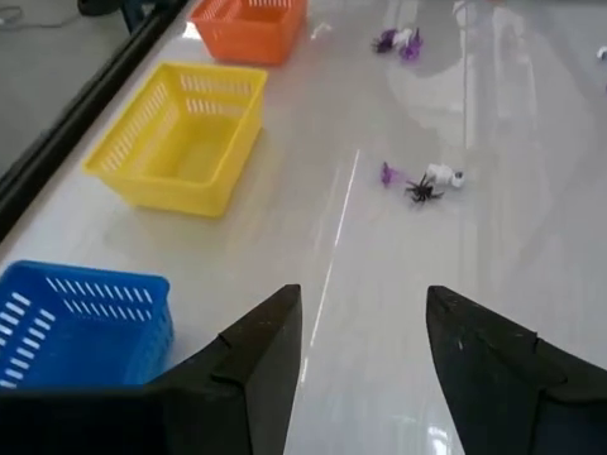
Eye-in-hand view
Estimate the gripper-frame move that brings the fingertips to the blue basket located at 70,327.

left: 20.3 cm, then down: 11.5 cm, then forward: 16.1 cm

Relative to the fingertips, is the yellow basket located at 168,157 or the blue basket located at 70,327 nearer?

blue basket

